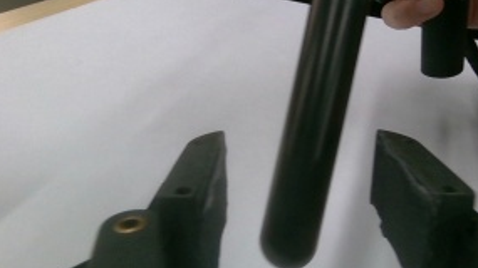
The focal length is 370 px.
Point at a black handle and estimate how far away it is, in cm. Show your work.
Location: (316, 119)
Edges: (287, 119), (341, 131)
Apparent size = √((341 − 287)² + (131 − 119)²) = 55 px
True size ≈ 1.5 cm
Distance = focal length × true size / apparent size = 370 × 1.5 / 55 = 10.1 cm
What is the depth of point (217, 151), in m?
0.092
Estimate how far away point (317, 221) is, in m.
0.098
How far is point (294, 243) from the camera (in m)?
0.096
